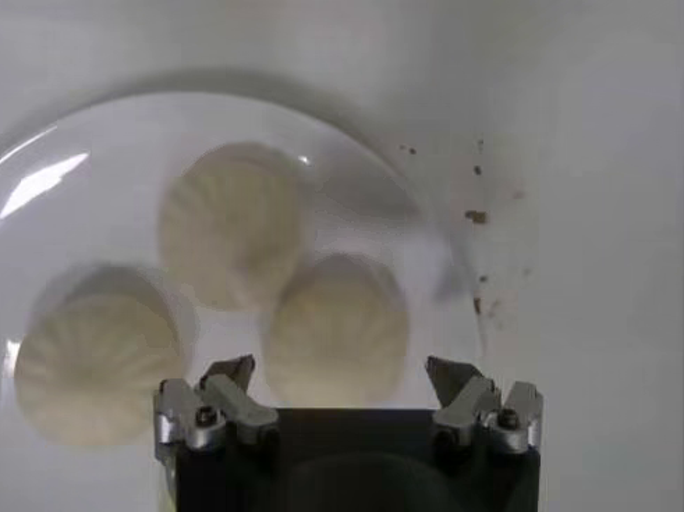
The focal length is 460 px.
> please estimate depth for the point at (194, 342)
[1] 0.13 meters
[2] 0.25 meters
[2] 0.25 meters
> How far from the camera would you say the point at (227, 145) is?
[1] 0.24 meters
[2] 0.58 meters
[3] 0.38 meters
[1] 0.24 meters
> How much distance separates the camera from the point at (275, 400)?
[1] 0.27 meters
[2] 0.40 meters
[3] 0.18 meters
[1] 0.27 meters
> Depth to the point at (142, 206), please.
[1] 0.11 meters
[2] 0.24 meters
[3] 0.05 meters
[2] 0.24 meters
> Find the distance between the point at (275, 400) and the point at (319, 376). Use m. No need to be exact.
0.03 meters
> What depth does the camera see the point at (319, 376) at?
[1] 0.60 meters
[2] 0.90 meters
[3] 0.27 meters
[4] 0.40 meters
[3] 0.27 meters
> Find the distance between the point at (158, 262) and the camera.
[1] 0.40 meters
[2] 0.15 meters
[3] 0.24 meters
[3] 0.24 meters
